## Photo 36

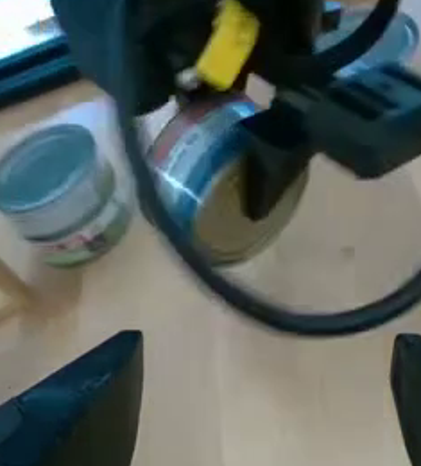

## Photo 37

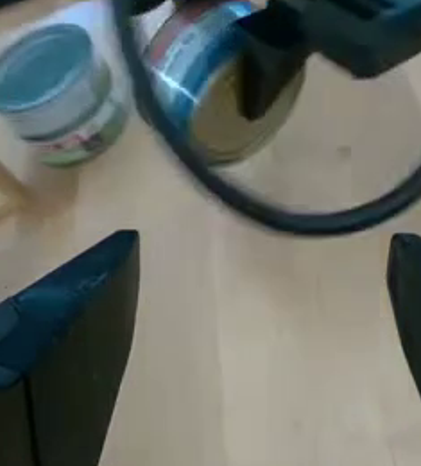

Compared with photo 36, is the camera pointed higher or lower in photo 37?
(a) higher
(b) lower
(b) lower
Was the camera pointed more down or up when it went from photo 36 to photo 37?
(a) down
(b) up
(a) down
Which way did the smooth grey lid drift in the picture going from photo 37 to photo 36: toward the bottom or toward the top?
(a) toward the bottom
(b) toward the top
(a) toward the bottom
